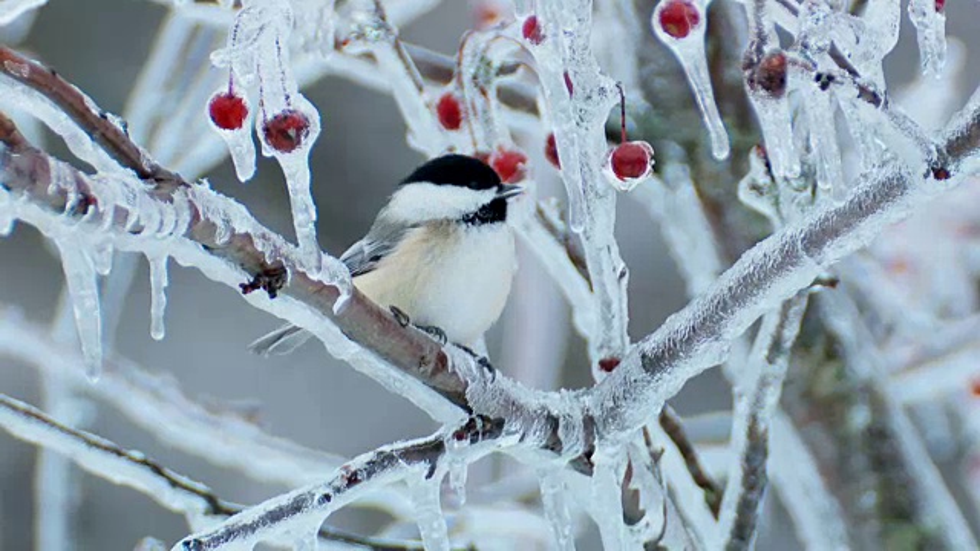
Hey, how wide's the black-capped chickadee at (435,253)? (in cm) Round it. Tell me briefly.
Maybe 6 centimetres.
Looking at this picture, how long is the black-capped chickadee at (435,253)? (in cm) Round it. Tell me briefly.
Roughly 12 centimetres.
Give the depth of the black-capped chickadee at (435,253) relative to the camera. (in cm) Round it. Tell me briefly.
73 centimetres or so.
